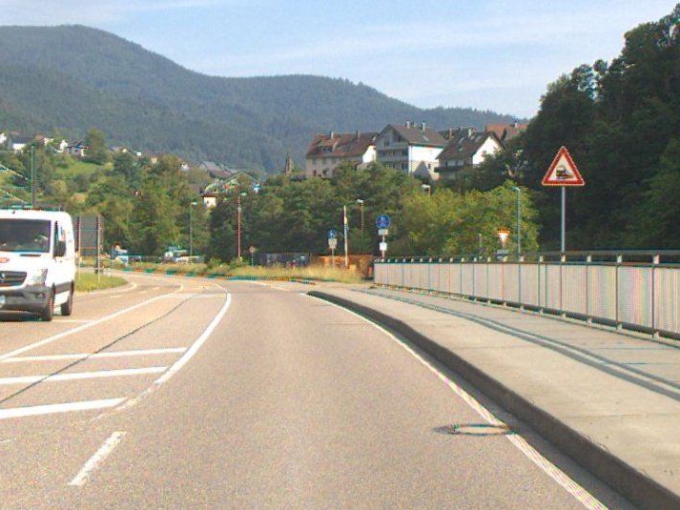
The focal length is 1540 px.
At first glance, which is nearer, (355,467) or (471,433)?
(355,467)

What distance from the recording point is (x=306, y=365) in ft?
66.8

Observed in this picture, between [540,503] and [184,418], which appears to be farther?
[184,418]

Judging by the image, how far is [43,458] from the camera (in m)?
11.1

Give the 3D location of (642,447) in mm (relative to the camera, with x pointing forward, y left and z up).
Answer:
(10488, -2049, -1247)

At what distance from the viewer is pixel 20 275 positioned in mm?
32562

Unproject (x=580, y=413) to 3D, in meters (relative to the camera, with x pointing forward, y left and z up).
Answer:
(12.72, -1.98, -1.24)

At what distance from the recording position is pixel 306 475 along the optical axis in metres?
10.6

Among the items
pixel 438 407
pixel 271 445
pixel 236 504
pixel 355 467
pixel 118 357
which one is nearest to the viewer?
pixel 236 504

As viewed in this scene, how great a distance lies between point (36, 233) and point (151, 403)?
65.4 ft

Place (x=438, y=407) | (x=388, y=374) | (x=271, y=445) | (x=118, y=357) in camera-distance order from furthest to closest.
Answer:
(x=118, y=357) > (x=388, y=374) > (x=438, y=407) > (x=271, y=445)

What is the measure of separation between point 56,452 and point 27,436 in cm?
96

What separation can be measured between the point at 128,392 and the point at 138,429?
3.29 metres

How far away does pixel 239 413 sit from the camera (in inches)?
568

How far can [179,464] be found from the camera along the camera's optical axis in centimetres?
1101

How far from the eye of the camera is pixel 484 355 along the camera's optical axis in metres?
19.4

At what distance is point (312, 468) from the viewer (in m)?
10.9

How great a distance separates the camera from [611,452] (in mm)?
10590

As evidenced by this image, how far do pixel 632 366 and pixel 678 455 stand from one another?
23.3 feet

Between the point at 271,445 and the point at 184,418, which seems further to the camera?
the point at 184,418

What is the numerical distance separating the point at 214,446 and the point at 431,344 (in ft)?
37.8

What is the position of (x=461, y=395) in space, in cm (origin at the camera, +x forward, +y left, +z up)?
(1639, -129, -142)

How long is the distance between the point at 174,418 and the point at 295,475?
3562 mm
